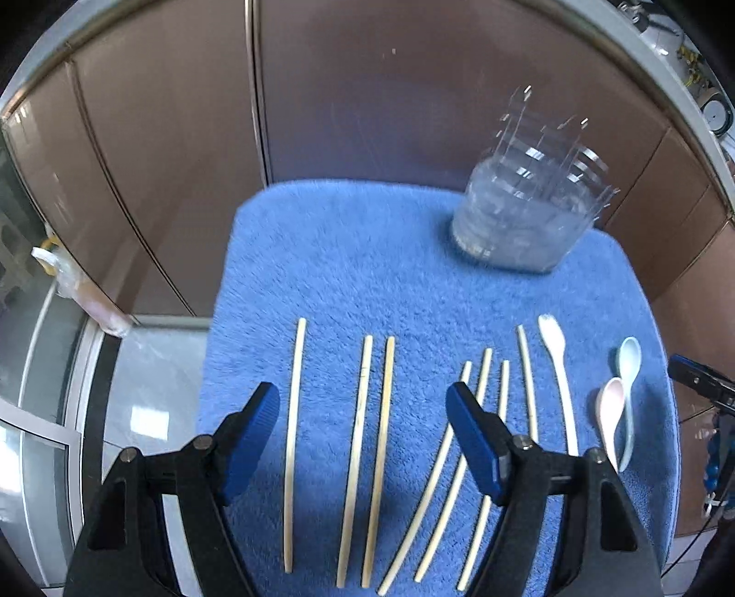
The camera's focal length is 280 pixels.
Is the spot at pixel (131, 407) in excess of 110 centimeters from the lens? (yes/no)
Answer: No.
Which is nearer to the camera, would you say: the spot at pixel (513, 111) or the spot at pixel (449, 441)?
Answer: spot at pixel (449, 441)
Please tell me the depth of the spot at pixel (383, 398) as seen from the camera. Give it in cm. A rough figure will do.
Answer: 19
The spot at pixel (504, 297) or the spot at pixel (135, 212): which one is nearer the camera?
Answer: spot at pixel (504, 297)
How far away does the spot at pixel (421, 345) sit from the point where this was shot? Give it in cm. A rough figure will do.
Answer: 22
Kindly provide the distance between the spot at pixel (135, 212) and the spot at pixel (513, 111). Give it in cm. A rough figure will do.
Answer: 54
Estimate the real-world distance between the spot at pixel (504, 297) and the spot at pixel (449, 441). Give it in cm. A rough figure will do.
Answer: 15
